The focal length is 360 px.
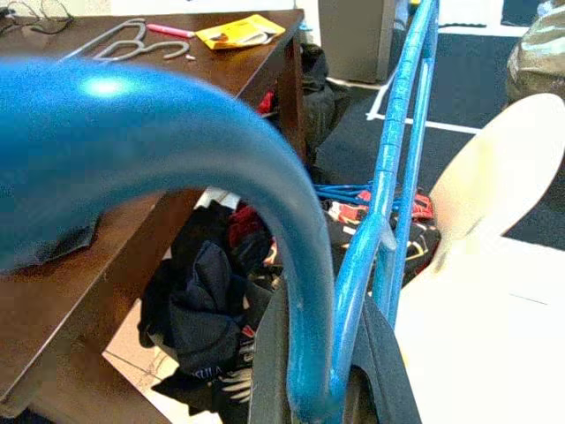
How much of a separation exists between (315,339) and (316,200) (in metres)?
0.024

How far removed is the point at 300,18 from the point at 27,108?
0.796 m

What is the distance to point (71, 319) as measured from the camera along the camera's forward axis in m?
0.252

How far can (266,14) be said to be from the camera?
76.2 cm

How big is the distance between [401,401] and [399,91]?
114mm

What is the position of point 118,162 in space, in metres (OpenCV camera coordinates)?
(-0.019, -0.005, 0.042)

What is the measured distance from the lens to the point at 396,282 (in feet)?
0.496

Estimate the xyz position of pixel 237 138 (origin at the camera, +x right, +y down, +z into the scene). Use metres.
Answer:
(-0.006, -0.009, 0.048)

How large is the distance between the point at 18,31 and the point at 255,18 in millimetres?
583

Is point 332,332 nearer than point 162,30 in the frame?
Yes

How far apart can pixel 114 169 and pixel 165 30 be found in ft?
2.599

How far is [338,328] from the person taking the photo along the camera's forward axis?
71mm

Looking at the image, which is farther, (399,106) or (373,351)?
(399,106)

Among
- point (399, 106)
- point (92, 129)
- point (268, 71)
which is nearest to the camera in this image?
point (92, 129)

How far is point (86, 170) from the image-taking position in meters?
0.041

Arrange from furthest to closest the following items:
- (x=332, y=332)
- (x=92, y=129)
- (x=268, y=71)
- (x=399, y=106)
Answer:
(x=268, y=71)
(x=399, y=106)
(x=332, y=332)
(x=92, y=129)

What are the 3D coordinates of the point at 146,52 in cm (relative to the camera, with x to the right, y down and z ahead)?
(-24.6, -27.9, 64.6)

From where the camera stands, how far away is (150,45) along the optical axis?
674 mm

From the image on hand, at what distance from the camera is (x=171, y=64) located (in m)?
0.593

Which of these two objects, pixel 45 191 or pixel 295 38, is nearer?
pixel 45 191

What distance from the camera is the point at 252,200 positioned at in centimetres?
5.3

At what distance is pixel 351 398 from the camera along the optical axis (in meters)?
0.068

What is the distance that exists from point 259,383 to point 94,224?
0.295m
